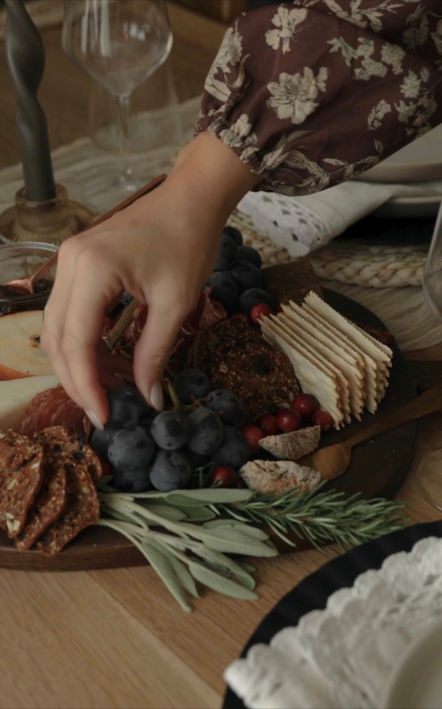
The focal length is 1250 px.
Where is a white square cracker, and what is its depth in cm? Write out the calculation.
Pixel: (335, 353)
Opposite edges: (291, 301), (363, 407)
Size in the image = √((363 - 291)² + (407 - 301)²) = 128 px
Physical size ≈ 7.5 cm
Distance = focal length · physical size / size in the image = 1250 · 7.5 / 128 = 73.2 cm
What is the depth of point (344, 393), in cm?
71.3
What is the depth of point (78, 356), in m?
0.643
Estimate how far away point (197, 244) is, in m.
0.644
